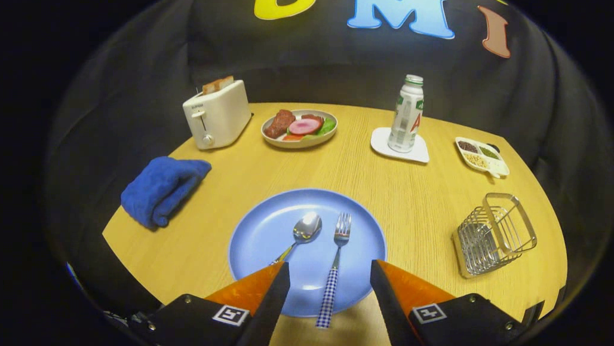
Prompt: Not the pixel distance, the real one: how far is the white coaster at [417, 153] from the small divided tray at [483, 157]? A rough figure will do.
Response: approximately 0.21 m

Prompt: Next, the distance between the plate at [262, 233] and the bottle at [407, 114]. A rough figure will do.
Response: approximately 0.37 m

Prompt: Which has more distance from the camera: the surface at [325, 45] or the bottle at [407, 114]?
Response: the surface at [325, 45]

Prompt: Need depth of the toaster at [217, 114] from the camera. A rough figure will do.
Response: approximately 0.44 m

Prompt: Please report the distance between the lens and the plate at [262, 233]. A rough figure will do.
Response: approximately 0.26 m

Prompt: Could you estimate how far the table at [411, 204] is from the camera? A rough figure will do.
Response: approximately 0.29 m

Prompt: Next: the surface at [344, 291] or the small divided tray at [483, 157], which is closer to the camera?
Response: the surface at [344, 291]

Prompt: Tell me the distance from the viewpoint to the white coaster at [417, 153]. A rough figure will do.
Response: approximately 0.40 m

